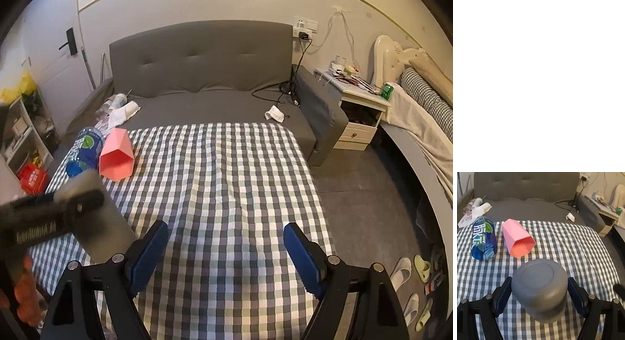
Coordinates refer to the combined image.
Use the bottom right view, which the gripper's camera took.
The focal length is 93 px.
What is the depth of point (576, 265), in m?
0.24
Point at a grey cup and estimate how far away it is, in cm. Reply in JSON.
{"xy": [539, 286], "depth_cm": 8.5}
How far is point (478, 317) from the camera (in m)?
0.13
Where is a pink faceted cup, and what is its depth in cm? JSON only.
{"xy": [517, 238], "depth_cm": 18.5}
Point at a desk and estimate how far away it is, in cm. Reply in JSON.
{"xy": [573, 244], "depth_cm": 28.3}
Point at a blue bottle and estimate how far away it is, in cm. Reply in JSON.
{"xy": [484, 240], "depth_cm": 16.4}
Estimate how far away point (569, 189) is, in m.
0.81
